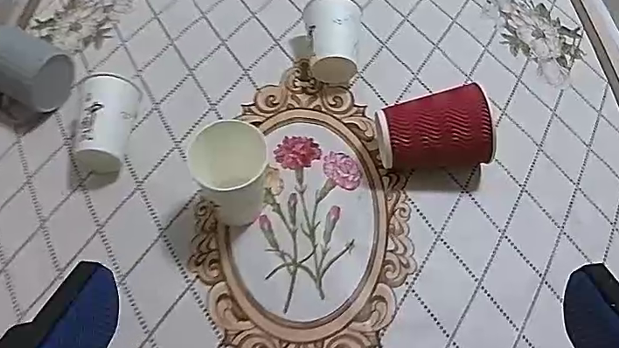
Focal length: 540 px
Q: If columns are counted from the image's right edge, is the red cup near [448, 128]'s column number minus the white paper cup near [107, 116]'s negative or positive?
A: negative
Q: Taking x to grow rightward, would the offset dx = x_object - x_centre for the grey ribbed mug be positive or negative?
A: negative
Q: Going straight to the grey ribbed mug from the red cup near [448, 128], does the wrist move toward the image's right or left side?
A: left
